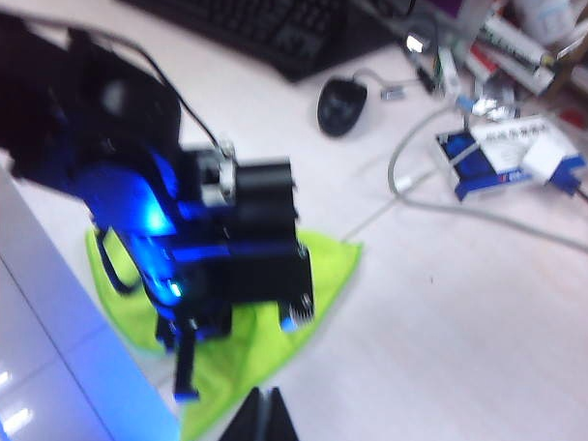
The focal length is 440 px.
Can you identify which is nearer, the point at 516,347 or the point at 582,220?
the point at 516,347

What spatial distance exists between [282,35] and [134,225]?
487 millimetres

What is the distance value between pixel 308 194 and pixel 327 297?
0.457 feet

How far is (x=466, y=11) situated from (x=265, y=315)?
1.647ft

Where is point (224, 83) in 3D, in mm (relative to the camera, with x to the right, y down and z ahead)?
(-99, -196, 634)

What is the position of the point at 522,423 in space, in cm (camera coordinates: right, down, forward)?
(21.8, 19.3, 41.4)

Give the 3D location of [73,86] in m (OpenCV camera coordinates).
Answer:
(-0.092, -0.056, 0.187)

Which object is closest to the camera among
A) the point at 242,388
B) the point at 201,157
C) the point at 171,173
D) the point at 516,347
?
the point at 171,173

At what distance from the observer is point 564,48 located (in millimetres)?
638

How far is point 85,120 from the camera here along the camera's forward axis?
18.7cm

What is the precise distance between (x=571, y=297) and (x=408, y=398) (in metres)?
0.231

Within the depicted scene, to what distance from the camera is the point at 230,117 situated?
0.599 metres

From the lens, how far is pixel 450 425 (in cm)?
40.9

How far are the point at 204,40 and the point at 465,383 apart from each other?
588 millimetres

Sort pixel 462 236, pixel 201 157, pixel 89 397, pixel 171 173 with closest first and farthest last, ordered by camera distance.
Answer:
pixel 171 173 → pixel 201 157 → pixel 462 236 → pixel 89 397

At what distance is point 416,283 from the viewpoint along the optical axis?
0.485 meters

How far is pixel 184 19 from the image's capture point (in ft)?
2.184

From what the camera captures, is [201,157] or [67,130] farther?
[201,157]

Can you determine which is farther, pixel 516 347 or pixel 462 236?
pixel 462 236

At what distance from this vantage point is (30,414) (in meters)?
1.062

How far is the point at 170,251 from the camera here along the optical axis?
27.0 centimetres

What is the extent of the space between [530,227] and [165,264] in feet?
1.478

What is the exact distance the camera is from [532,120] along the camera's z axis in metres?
0.608
